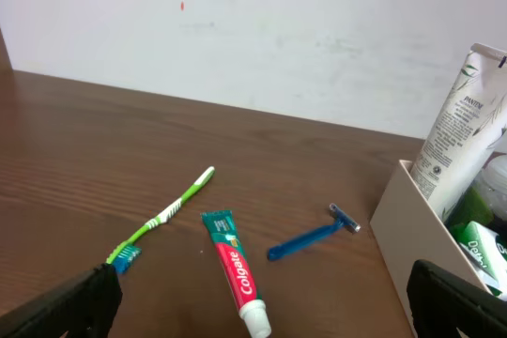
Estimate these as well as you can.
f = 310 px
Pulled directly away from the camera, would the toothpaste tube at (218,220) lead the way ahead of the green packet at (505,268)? yes
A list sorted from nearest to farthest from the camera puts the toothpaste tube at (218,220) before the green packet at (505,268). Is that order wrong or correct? wrong
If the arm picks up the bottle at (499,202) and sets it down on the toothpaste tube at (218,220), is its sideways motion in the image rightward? no
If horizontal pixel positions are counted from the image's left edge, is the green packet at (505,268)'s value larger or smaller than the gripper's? larger
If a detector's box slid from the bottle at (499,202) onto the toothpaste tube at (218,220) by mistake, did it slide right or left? left
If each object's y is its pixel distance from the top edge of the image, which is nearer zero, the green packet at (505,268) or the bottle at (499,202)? the bottle
